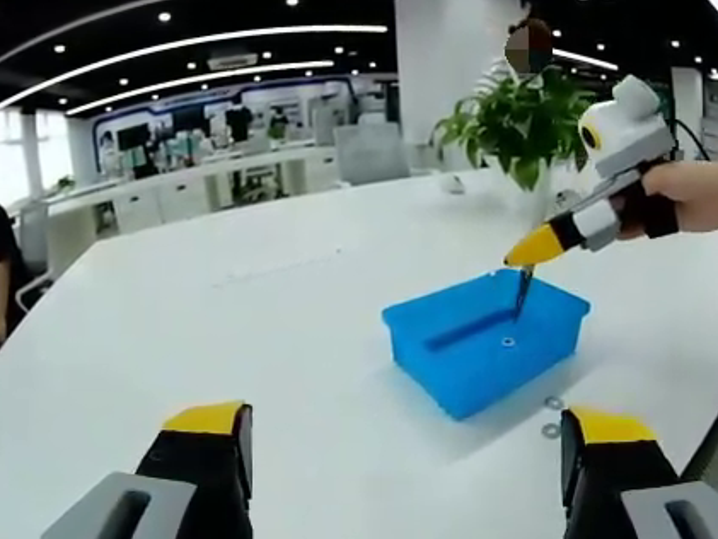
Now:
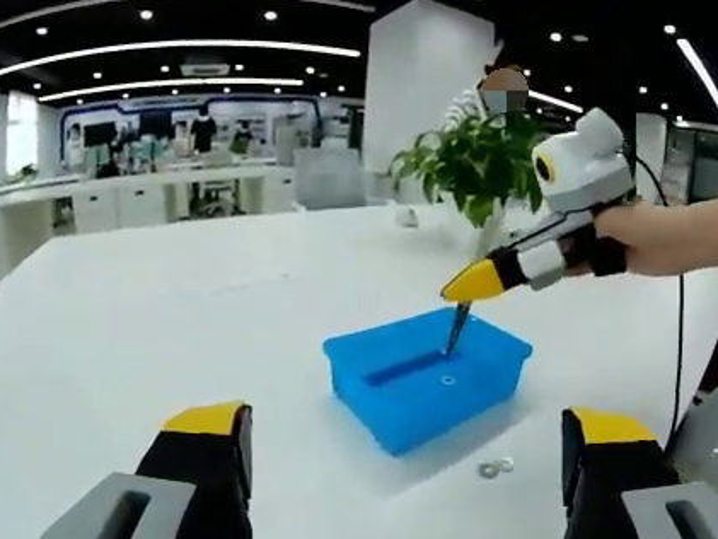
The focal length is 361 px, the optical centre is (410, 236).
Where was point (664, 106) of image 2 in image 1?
[698, 59]
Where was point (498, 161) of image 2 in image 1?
[540, 121]
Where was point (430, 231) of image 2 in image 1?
[478, 196]
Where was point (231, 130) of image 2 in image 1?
[266, 117]
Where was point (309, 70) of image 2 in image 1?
[338, 50]
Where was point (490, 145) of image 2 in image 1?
[530, 106]
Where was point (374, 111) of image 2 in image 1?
[408, 83]
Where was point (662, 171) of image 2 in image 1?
[702, 126]
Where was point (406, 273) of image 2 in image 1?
[458, 239]
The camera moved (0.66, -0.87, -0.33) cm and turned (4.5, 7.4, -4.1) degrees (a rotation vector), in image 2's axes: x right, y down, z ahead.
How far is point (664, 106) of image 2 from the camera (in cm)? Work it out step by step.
In image 1: (698, 59)
Lens distortion: too large to triangulate
Depth ≈ 483.1 cm
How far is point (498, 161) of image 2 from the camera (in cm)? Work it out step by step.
In image 1: (540, 121)
Lens distortion: too large to triangulate
Depth ≈ 74.0 cm
